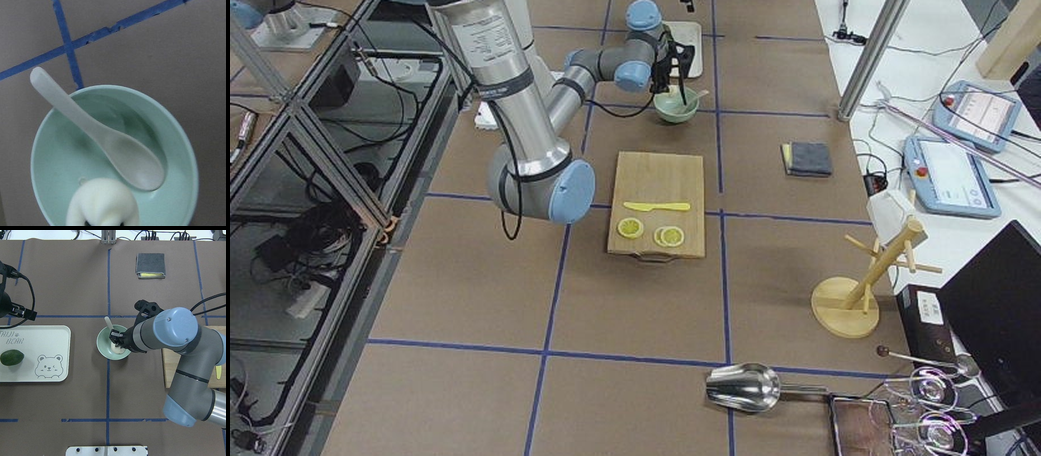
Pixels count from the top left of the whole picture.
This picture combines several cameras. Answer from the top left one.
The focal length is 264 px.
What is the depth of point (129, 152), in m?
0.24
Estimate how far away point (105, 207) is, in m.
0.14
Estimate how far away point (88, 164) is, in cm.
26.6
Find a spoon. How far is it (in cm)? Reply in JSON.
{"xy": [109, 141], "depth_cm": 24.1}
